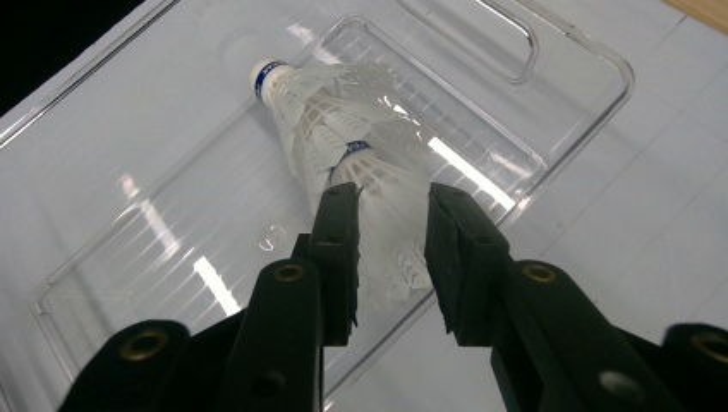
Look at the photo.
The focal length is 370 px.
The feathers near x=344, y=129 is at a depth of 166 mm.
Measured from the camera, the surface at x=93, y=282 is 207 mm away.
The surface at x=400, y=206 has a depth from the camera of 156 mm.
